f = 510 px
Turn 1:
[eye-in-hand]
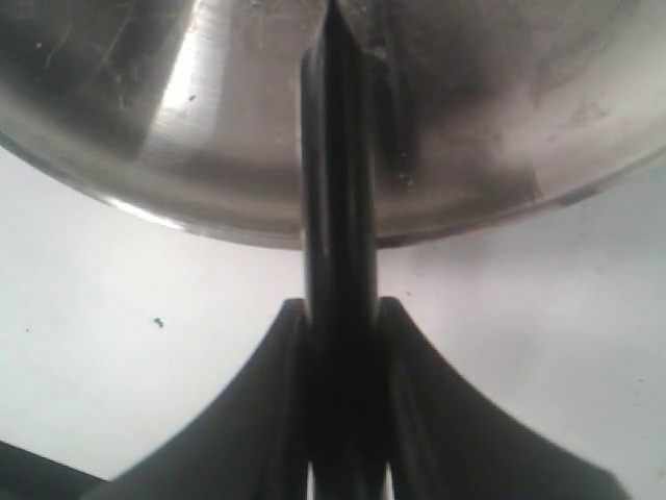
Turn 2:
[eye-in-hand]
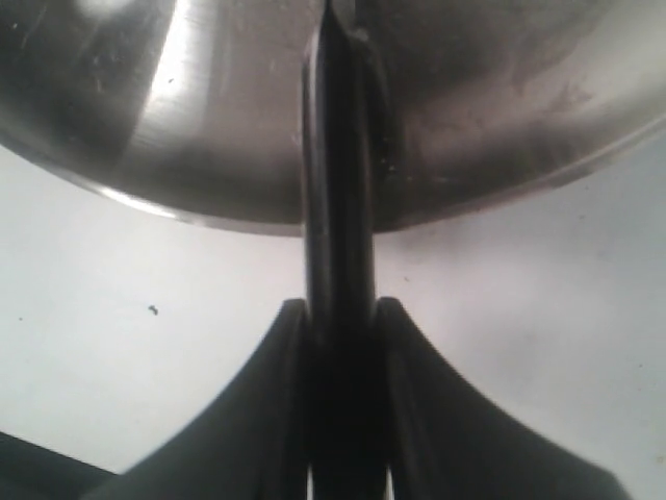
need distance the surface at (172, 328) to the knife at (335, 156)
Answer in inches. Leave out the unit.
4.1
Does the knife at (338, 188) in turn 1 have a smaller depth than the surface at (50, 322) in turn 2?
Yes.
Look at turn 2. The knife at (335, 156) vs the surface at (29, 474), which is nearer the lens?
knife at (335, 156)
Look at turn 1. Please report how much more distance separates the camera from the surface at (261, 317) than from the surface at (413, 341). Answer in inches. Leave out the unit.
2.5
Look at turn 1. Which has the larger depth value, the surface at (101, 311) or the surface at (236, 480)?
surface at (101, 311)
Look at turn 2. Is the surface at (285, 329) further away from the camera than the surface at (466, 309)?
No.
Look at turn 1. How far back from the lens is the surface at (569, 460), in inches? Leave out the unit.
2.5
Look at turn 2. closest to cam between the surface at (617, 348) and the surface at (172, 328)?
surface at (617, 348)
